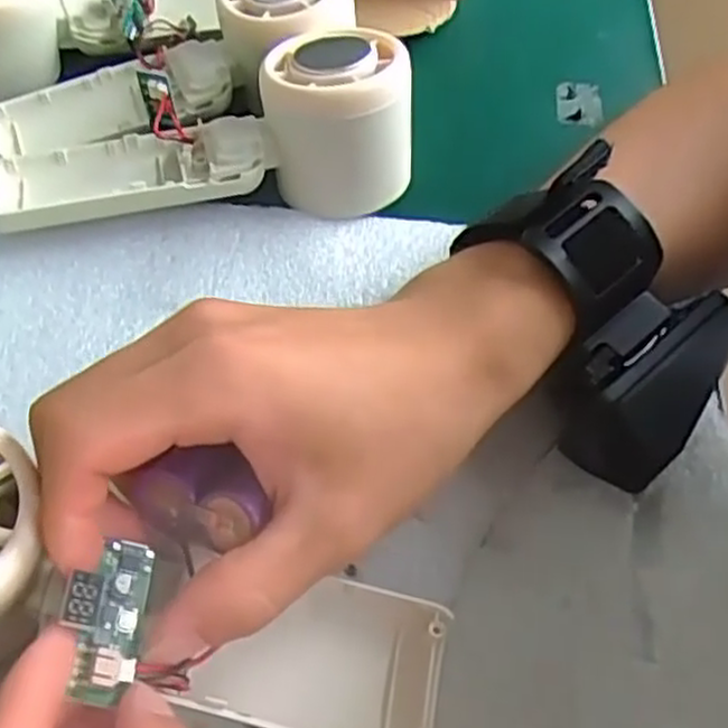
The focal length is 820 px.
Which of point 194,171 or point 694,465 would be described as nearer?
point 694,465

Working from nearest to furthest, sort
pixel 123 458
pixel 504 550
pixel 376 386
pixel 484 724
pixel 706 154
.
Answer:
pixel 123 458 < pixel 376 386 < pixel 484 724 < pixel 504 550 < pixel 706 154

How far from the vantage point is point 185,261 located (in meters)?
0.309

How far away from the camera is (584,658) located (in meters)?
0.236

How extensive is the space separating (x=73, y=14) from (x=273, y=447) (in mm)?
267

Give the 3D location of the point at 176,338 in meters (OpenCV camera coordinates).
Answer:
(-0.046, -0.006, 0.199)

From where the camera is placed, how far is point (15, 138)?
0.353 m

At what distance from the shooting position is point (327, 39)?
0.317 m

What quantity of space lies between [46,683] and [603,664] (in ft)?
0.492

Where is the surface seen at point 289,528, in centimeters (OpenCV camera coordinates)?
(-1.8, 3.9, 19.4)

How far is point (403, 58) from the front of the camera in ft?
0.997

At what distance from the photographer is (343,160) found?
0.313 m

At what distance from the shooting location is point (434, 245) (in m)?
0.321

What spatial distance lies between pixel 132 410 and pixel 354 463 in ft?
0.177

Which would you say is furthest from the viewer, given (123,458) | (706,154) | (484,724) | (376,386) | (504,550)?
(706,154)

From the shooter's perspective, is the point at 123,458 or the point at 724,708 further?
the point at 724,708

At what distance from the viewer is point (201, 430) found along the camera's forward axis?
187 mm

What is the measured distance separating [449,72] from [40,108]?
0.619ft

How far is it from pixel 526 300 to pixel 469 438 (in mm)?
45

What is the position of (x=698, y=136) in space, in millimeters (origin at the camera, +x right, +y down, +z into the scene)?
(116, -79, 299)

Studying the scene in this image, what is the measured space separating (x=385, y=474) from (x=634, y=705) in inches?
3.87

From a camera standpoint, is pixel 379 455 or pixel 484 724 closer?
pixel 379 455

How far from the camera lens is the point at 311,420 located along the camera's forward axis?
0.193m
